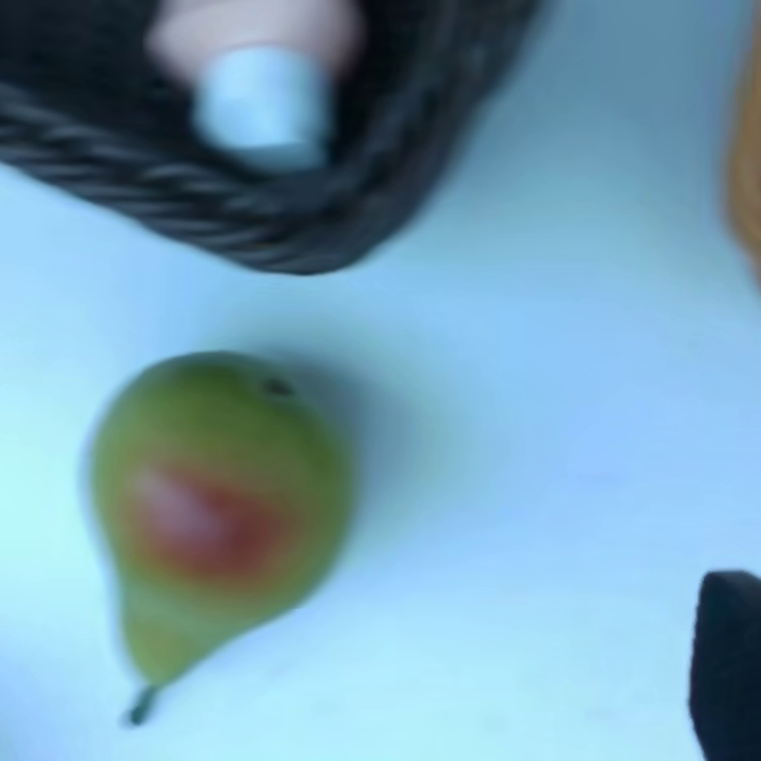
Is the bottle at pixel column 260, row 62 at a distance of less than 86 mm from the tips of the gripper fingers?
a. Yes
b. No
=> b. No
